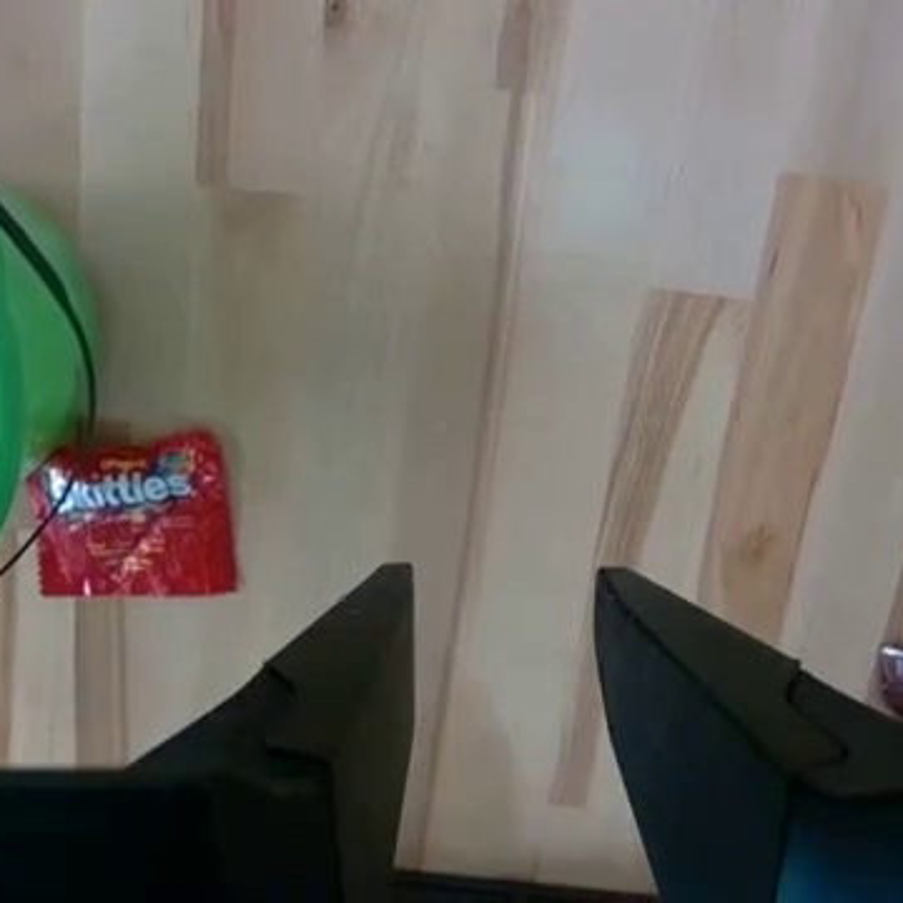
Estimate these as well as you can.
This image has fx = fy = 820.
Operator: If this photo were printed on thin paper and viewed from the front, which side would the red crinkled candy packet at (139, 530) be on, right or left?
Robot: left
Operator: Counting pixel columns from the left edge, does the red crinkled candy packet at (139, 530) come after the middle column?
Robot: no
